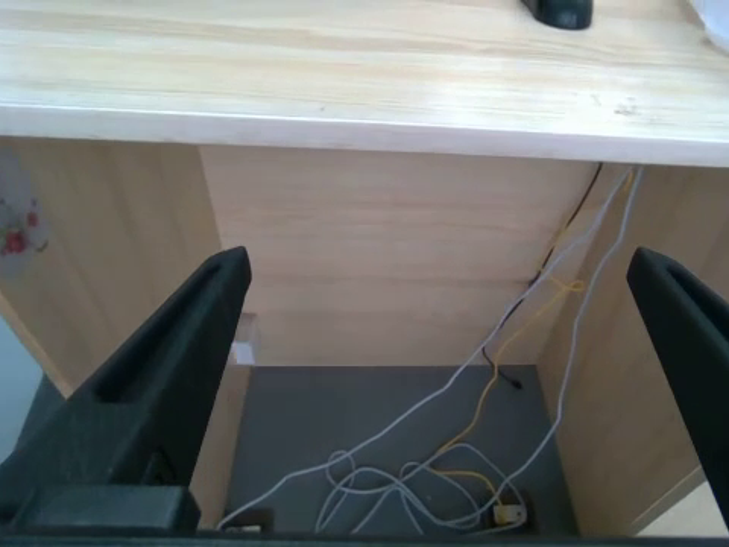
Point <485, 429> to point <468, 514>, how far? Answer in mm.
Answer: 202
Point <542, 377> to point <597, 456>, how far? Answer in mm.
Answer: 288
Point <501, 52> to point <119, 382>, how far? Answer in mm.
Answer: 351
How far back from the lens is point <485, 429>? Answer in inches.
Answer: 46.2
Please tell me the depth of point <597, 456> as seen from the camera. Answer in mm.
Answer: 962
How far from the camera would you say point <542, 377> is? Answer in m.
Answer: 1.229
